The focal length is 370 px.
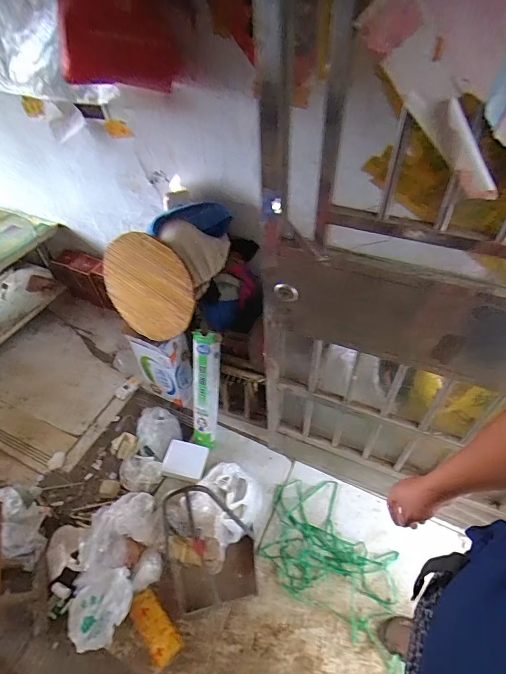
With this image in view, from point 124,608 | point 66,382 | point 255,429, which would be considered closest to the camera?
point 124,608

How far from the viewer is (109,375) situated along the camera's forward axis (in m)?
1.957

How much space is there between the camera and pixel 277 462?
5.216ft

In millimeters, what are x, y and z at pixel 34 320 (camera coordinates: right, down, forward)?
(-1361, -101, 2319)

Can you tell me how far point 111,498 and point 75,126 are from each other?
1603mm

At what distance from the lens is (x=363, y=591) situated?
1260 millimetres

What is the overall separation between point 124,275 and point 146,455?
2.476 ft

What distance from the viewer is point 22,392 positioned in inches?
76.24

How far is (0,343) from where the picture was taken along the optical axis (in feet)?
7.129

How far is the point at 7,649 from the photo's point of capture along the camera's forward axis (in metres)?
1.164

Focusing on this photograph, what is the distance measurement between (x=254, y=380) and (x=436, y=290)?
2.772 feet

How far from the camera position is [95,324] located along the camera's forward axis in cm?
229.8

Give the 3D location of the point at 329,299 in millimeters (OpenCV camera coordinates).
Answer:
(171, -84, 836)

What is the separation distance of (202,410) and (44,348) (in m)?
1.222

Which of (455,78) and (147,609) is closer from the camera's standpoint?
(455,78)

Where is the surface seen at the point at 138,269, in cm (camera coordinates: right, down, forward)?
(-44.9, -26.7, 146.7)

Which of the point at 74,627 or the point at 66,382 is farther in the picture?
the point at 66,382

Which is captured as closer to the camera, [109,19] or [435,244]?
[435,244]

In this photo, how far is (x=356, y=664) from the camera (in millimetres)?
1133

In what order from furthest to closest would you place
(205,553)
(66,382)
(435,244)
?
(66,382)
(205,553)
(435,244)

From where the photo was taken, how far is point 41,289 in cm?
234.2

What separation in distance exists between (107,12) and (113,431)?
1.540 m

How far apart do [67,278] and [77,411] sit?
0.972 metres
